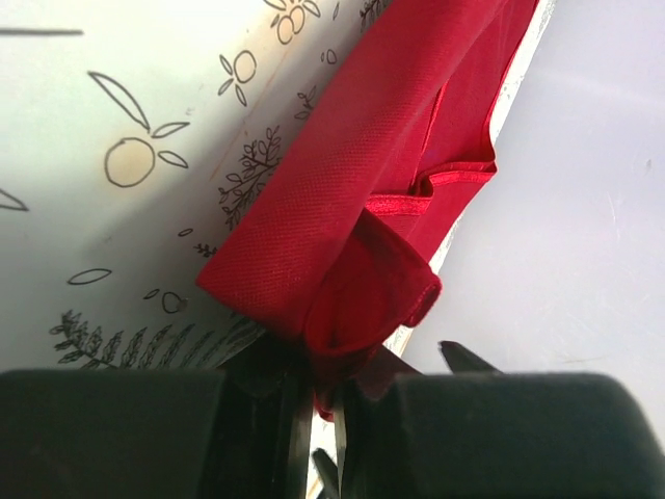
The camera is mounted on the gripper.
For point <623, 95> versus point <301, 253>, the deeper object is point <623, 95>.
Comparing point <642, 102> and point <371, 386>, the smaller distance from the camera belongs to point <371, 386>.
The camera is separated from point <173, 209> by 7 cm.
